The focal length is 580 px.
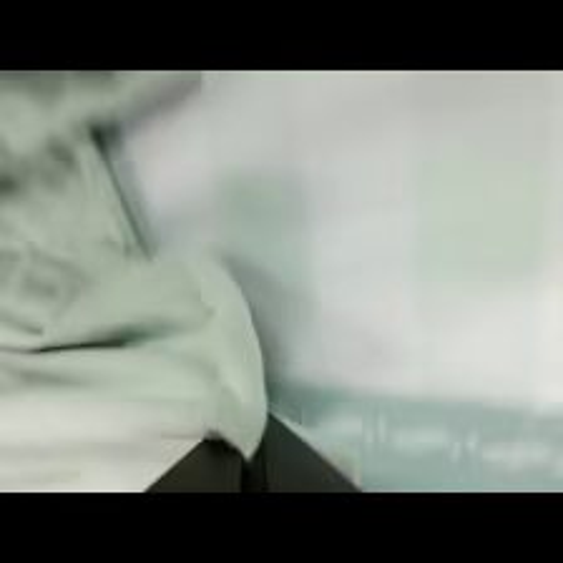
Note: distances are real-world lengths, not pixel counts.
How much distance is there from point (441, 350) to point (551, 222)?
0.065 m

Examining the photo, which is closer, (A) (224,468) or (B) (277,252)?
(A) (224,468)

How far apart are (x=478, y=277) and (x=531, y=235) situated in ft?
0.078

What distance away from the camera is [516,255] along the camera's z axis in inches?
8.11

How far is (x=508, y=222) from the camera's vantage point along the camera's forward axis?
20.4 cm

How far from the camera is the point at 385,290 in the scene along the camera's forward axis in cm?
23.8

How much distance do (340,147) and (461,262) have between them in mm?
64

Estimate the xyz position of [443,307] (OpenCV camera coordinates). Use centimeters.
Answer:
(7.9, -0.2, 22.7)

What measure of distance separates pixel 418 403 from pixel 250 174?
0.405ft

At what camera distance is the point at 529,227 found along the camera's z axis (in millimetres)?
201

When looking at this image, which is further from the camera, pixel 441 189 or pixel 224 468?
pixel 441 189

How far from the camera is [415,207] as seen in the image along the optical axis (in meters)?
0.219

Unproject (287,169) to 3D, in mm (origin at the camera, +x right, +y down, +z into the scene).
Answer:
(18, -60, 242)

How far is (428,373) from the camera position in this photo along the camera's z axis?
0.792ft

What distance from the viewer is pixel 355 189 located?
22.9 centimetres

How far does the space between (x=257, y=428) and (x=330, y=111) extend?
0.127 meters

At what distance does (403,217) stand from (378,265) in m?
0.023

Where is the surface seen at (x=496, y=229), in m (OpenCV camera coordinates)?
(0.090, -0.030, 0.207)

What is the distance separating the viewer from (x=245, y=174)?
0.832 feet

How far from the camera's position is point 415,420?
0.828 feet

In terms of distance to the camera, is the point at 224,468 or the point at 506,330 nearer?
the point at 224,468
